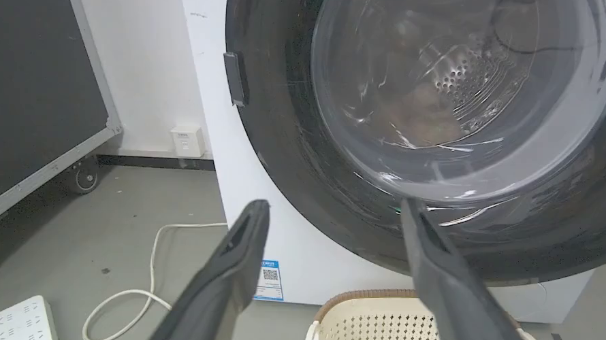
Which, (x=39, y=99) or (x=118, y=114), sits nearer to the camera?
(x=39, y=99)

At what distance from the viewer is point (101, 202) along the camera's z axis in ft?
3.589

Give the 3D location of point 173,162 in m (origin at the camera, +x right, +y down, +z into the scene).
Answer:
(-0.461, -0.025, 1.250)

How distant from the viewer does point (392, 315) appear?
51.1 centimetres

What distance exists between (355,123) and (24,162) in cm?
86.9

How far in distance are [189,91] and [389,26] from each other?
83.3cm

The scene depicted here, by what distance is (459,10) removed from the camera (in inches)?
14.96

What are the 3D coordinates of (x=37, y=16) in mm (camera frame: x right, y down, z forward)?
(-661, -384, 891)

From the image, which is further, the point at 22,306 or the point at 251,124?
the point at 22,306

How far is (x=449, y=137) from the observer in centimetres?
45.1

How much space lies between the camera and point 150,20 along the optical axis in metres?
1.015

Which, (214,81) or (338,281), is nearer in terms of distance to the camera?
(214,81)

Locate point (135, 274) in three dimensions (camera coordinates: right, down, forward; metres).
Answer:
(-0.389, 0.245, 0.802)

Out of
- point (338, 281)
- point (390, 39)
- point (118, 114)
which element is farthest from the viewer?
point (118, 114)

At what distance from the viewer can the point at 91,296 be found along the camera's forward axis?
75.4cm

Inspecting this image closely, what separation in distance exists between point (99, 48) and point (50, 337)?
2.740 ft

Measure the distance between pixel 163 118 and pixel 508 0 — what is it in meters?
1.070

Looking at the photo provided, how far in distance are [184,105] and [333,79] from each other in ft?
2.677

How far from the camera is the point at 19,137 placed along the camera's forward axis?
2.835 feet

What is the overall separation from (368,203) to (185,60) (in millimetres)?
825

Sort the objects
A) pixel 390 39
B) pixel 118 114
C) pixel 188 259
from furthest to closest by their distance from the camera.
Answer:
pixel 118 114 → pixel 188 259 → pixel 390 39

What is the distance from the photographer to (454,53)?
1.331 feet

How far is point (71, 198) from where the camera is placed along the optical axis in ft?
3.709
